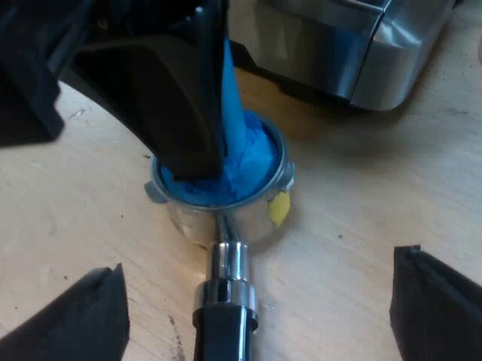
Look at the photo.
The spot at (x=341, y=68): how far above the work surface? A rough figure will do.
approximately 3cm
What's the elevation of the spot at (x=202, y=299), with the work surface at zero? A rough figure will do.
approximately 2cm
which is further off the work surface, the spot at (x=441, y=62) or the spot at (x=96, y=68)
the spot at (x=96, y=68)
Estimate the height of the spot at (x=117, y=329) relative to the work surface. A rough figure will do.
approximately 9cm
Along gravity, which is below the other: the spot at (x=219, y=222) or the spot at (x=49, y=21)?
the spot at (x=219, y=222)
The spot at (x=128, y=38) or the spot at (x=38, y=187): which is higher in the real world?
the spot at (x=128, y=38)
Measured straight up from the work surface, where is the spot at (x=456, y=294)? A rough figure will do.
approximately 11cm
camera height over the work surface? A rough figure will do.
approximately 19cm
